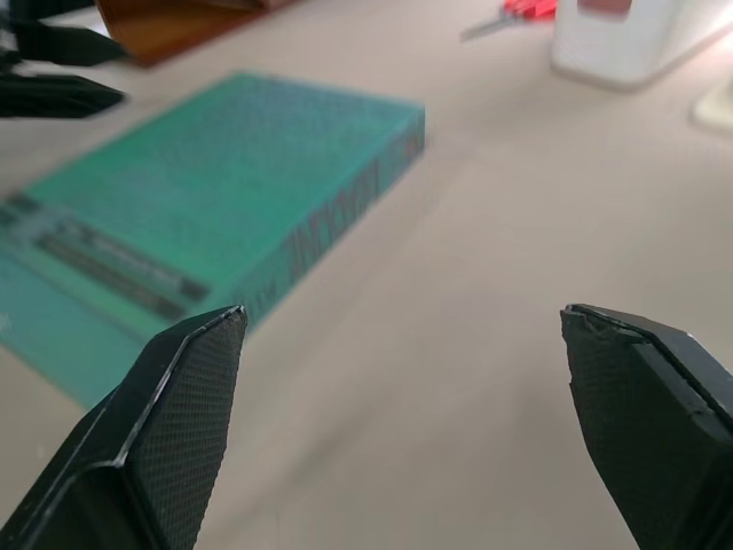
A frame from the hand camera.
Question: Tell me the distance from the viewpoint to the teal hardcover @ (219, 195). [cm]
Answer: around 22.8 cm

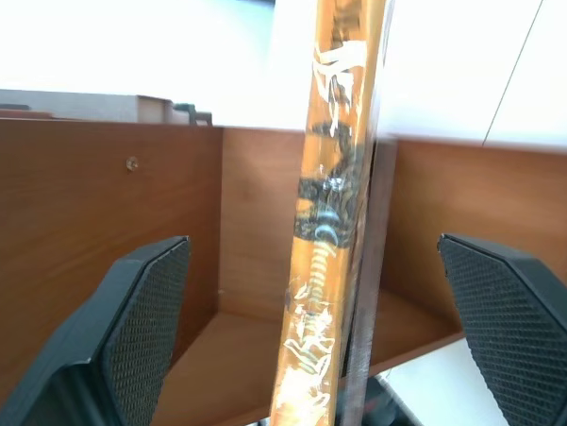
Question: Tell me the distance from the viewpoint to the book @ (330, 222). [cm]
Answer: around 10.6 cm

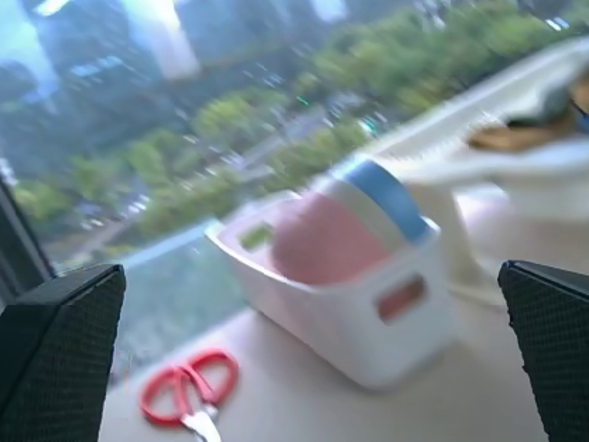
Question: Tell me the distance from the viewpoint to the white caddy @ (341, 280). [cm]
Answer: around 36.2 cm

